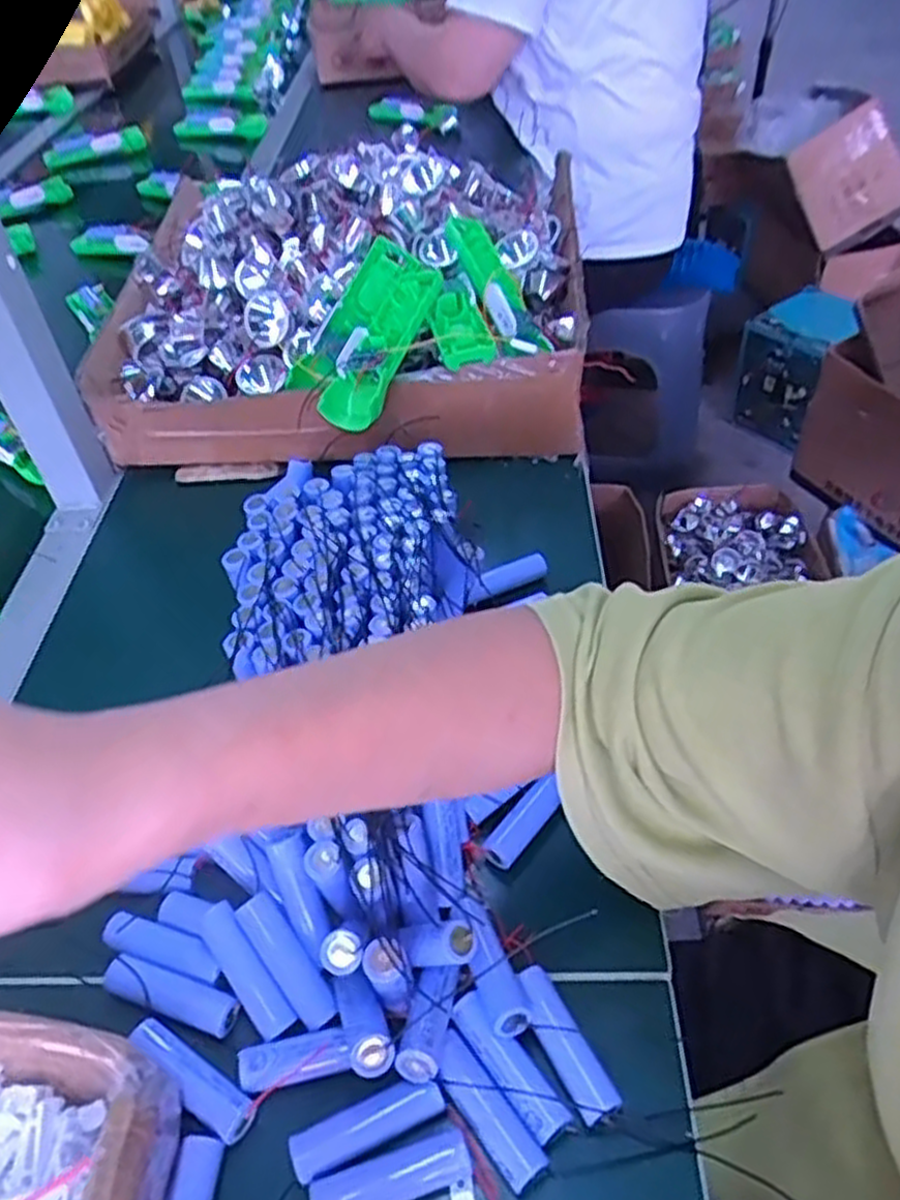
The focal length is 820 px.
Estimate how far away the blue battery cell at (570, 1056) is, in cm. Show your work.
Opposite edges: (522, 970), (605, 1116)
Actual size ≈ 7.5 cm
Size in the image = √((605 - 522)² + (1116 - 970)²) = 168 px
Distance from the camera = focal length · actual size / size in the image = 820 · 7.5 / 168 = 36.6 cm
